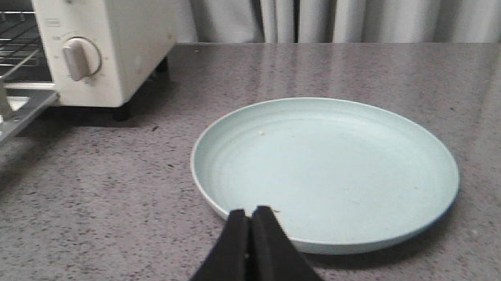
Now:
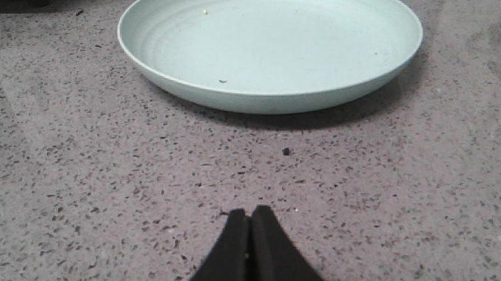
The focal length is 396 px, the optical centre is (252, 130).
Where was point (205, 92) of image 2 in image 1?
hidden
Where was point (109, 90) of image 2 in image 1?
[179, 214]
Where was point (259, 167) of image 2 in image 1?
out of view
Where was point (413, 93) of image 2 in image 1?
[450, 234]
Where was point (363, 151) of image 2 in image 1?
out of view
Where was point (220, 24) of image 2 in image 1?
[273, 147]
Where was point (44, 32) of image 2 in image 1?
[125, 149]
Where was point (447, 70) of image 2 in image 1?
[484, 209]
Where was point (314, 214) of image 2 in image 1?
out of view
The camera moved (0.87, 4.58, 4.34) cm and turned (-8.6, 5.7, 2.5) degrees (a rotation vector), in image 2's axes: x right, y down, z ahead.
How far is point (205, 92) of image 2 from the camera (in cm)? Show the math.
Same point in image 1: hidden, so can't triangulate
Depth by eye ≈ 20.5 cm
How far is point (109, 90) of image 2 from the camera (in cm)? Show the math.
Same point in image 1: (179, 214)
Lens distortion: small
With the camera's turn undone = (179, 214) rotated by (8.6, -5.7, -2.5) degrees = (142, 158)
Shift in y = 158 − 90 = 68 px
Pixels from centre = 158 − 130 = 28 px
Depth = (focal length × move down − pixels from centre × move ahead) ÷ shift = (396 × 4.58 − 28 × 4.34) ÷ 68 = (1813.68 − 121.52) ÷ 68 = 1692.16 ÷ 68 = 24.9 cm
